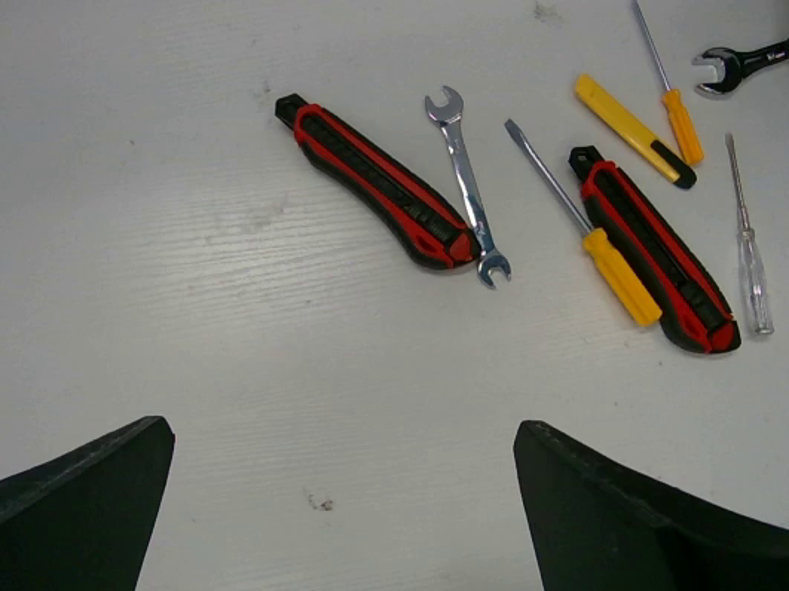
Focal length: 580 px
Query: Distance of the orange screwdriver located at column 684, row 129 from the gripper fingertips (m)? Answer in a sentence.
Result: The straight-line distance between the gripper tips and the orange screwdriver located at column 684, row 129 is 0.352 metres.
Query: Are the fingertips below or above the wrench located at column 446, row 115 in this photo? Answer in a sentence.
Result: In the photo, the fingertips are below the wrench located at column 446, row 115.
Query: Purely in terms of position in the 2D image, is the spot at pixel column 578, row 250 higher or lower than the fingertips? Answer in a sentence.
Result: The spot at pixel column 578, row 250 is higher in the 2D image.
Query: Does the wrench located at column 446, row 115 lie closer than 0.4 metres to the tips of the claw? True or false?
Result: True.
